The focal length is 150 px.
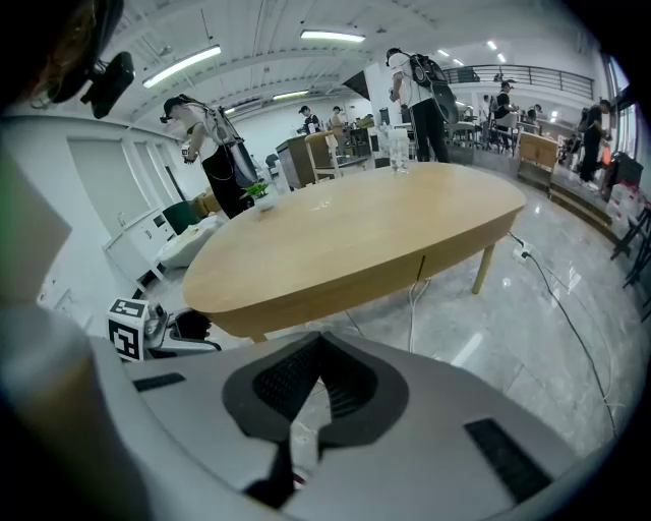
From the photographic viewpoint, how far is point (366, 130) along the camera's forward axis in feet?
12.562

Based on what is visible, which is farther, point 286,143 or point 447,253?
point 286,143

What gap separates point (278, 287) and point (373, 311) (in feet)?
1.665

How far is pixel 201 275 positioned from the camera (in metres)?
0.266

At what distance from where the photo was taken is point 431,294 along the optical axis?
56.9cm

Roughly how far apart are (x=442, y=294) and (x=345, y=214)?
58.2 centimetres

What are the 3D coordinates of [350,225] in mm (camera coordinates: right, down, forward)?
(47, -56, 270)

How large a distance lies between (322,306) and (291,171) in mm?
2051

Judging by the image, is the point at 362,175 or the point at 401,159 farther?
the point at 362,175

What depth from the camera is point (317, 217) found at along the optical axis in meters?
0.328

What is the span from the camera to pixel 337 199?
38.4cm

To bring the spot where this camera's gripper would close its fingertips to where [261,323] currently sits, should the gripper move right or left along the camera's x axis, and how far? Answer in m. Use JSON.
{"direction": "left", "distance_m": 0.093}

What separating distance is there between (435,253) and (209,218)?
92.54 inches

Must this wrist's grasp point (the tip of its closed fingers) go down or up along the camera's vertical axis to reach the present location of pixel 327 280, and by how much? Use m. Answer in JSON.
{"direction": "up", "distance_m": 0.024}

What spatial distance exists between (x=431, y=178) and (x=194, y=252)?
189.2 cm

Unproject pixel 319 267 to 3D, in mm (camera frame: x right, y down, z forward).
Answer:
(-6, 14, 205)

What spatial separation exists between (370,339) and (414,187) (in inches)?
20.32

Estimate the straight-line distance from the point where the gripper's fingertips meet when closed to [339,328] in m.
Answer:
0.525

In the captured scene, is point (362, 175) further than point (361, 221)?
Yes

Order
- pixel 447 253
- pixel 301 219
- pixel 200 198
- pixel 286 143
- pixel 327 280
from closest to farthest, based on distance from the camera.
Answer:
pixel 327 280
pixel 447 253
pixel 301 219
pixel 286 143
pixel 200 198

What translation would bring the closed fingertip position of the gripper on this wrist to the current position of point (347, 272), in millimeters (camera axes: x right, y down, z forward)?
(35, -34, 80)

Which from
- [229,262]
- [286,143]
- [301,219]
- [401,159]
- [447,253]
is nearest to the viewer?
[447,253]

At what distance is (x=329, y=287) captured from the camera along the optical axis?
188mm

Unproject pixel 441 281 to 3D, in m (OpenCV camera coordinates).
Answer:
(0.541, 0.115, 0.598)

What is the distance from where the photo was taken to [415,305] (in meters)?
0.555

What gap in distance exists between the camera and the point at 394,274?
0.738 ft

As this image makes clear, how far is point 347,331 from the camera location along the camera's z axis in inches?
21.84
